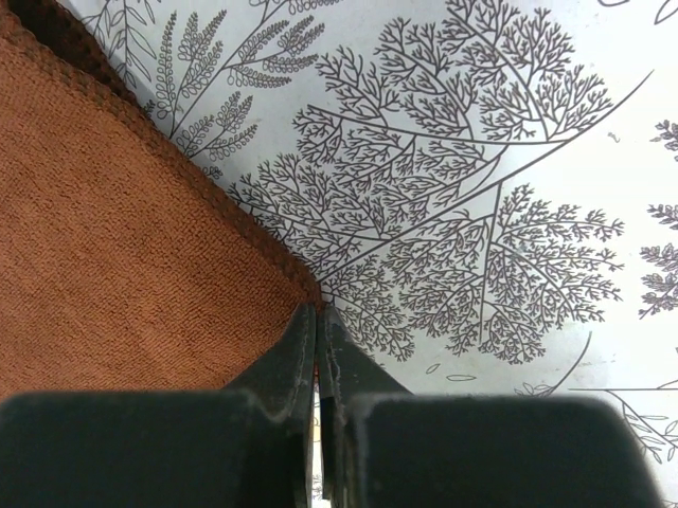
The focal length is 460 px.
The distance from the camera to the point at (x=650, y=50) is 10.6 cm.
Relative to the camera, the point at (x=426, y=350) sits at a depth of 15.2 cm.
The camera is separated from the point at (x=587, y=106) by 11.3 cm.
The camera is separated from the point at (x=59, y=352) by 17.3 cm.
In this image, the depth of the point at (x=125, y=90) is roughly 13.1 cm.
The distance from the camera to the point at (x=453, y=102) is 11.8 cm.
The point at (x=406, y=53) has a depth from the camera of 11.5 cm.
